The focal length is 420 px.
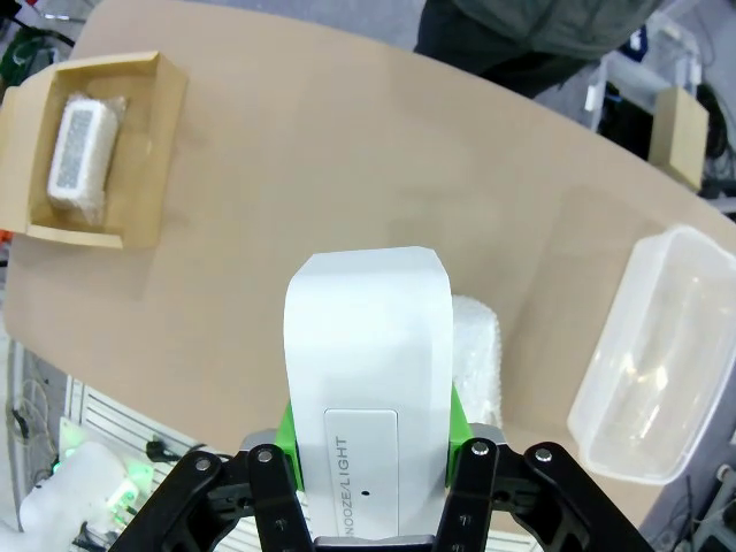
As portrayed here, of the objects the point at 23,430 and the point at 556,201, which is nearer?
the point at 556,201

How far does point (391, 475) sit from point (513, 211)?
0.457 metres

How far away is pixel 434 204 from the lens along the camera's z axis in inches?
19.92

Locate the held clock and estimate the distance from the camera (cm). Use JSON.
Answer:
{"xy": [368, 345], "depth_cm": 10.2}

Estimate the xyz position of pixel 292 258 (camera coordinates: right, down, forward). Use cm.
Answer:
(-9.5, -3.4, 51.4)

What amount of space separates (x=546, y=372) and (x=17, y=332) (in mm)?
839

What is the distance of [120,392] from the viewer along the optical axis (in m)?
0.537

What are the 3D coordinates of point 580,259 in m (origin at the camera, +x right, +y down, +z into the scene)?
(0.281, -0.035, 0.511)

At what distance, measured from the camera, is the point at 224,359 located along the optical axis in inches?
20.83

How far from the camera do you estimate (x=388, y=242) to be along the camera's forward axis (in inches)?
20.13

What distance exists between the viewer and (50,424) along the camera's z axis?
1444mm

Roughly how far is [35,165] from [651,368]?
933 mm

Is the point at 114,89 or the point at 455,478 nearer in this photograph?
the point at 455,478

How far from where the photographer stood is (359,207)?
507 mm

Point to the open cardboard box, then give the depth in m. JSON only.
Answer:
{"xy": [151, 151], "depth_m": 0.447}

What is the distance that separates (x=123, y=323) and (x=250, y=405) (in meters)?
0.217

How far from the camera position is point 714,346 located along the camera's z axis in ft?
1.512

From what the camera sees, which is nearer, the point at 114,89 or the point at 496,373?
the point at 496,373

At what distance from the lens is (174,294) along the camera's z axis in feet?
1.707
